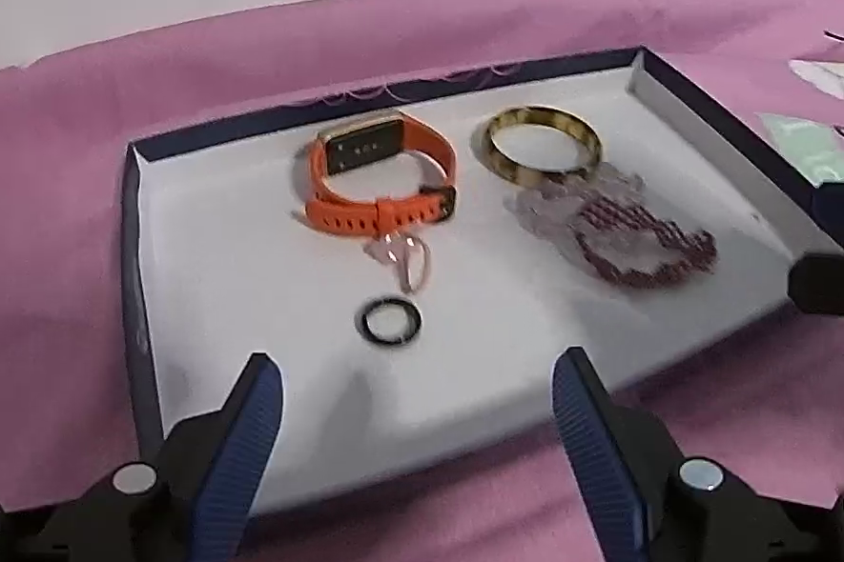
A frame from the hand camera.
- Depth-wise, the white tray near [233, 270] or the orange watch near [387, 137]: which comes first?
- The white tray
- What does the orange watch near [387, 137] measure across?
- Around 0.068 m
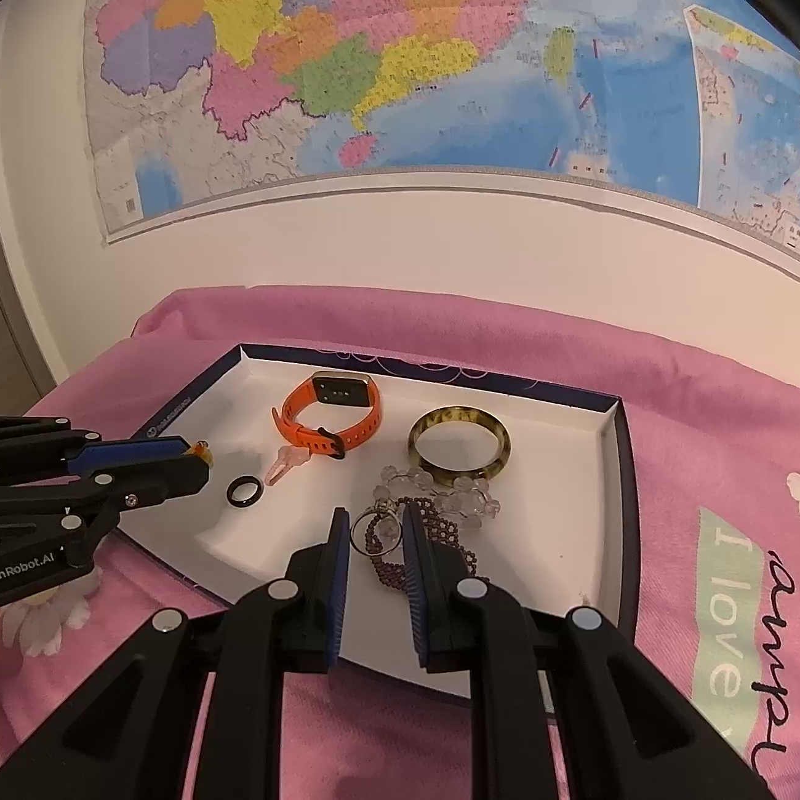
- Depth-wise, the pink cloth near [690, 437] or the tray near [564, 545]: which comes first?
- The tray
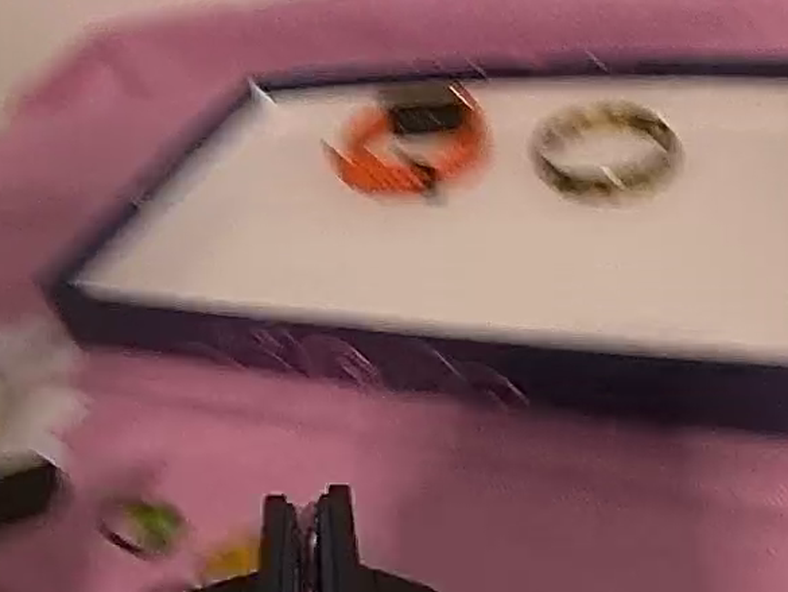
- Depth-wise, the box near [699, 298] or the orange watch near [371, 158]: which comes first?
- The box
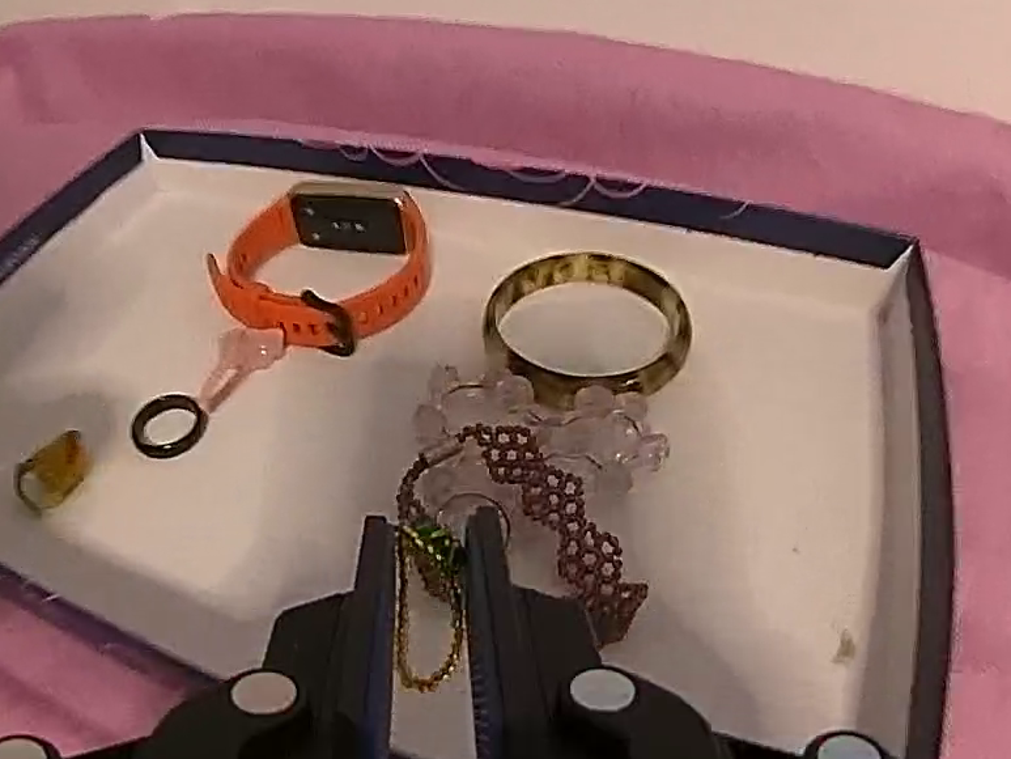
- Depth-wise, the tray near [793, 550] or the orange watch near [321, 213]: which comes first?
- The tray
